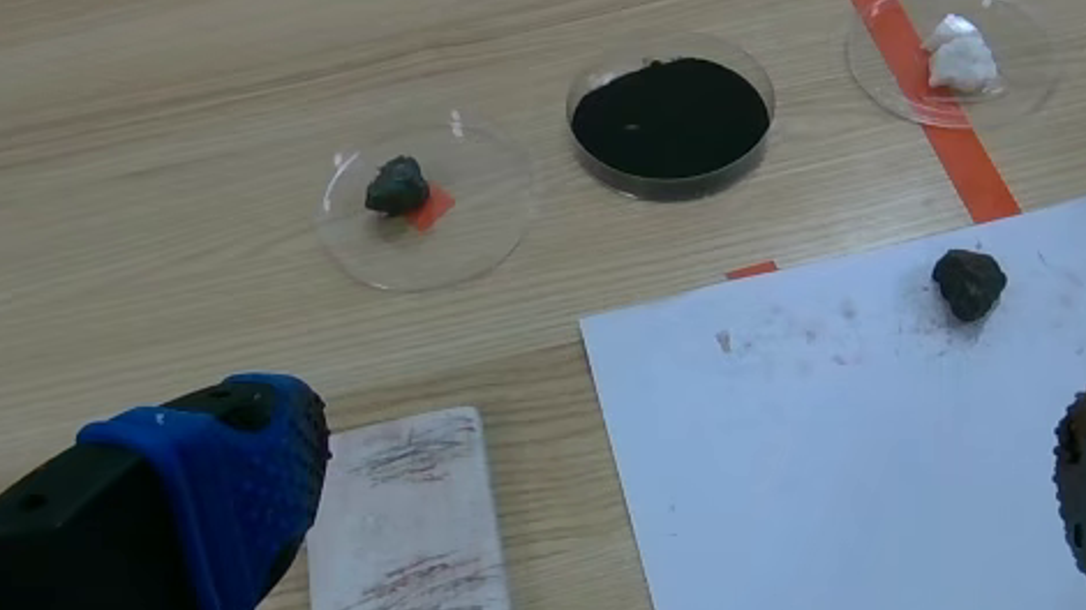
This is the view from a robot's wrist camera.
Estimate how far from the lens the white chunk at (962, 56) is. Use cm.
roughly 38.3 centimetres
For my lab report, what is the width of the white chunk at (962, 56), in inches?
roughly 1.0 inches
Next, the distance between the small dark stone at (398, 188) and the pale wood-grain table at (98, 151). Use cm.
roughly 15.6 centimetres
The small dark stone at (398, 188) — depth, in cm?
roughly 36.2 centimetres
